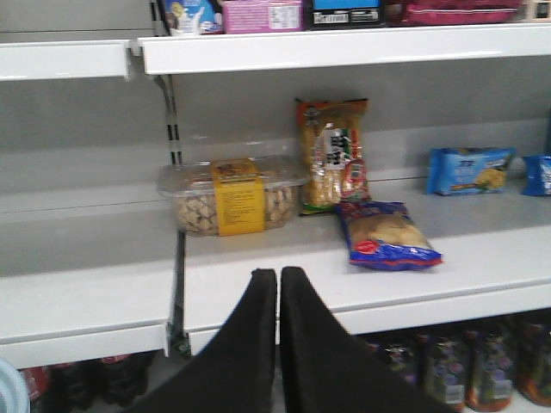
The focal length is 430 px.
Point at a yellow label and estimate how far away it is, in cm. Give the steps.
Position in the image: (236, 176)
Edge pixels: (215, 199), (263, 193)
Size in pixels = √((263 − 215)² + (199 − 193)²) = 48 px
True size ≈ 7.3 cm
Depth = focal length × true size / size in pixels = 430 × 7.3 / 48 = 65.4 cm
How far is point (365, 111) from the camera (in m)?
0.769
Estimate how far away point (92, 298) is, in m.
0.529
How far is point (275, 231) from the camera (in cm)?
69.2
